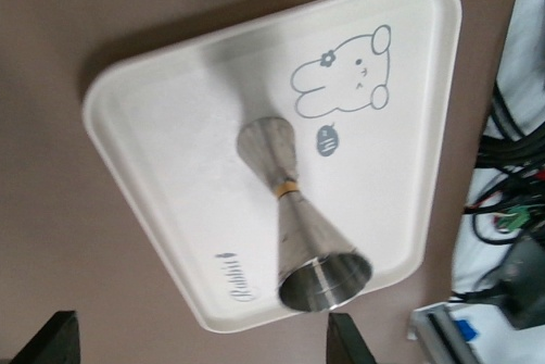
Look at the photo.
Distance from the fingertips to the steel jigger near [297, 229]: 0.073 meters.
